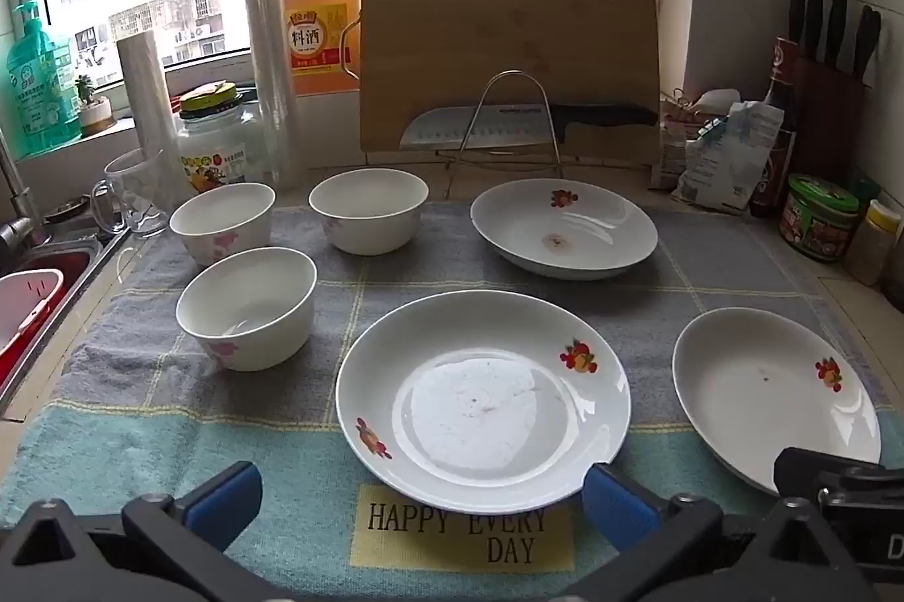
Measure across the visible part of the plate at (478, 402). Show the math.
True size ~ 17.9 cm
Edge pixels: (336, 402), (630, 402)
Size in pixels = 630 - 336 = 294 px
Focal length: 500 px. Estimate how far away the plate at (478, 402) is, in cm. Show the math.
Depth = focal length * true size / size in pixels = 500 * 17.9 / 294 = 30.4 cm
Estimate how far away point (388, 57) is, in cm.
49.0
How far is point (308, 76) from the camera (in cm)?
56.0
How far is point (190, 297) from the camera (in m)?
0.35
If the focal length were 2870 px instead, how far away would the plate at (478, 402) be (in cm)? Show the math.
Depth = focal length * true size / size in pixels = 2870 * 17.9 / 294 = 174.7 cm
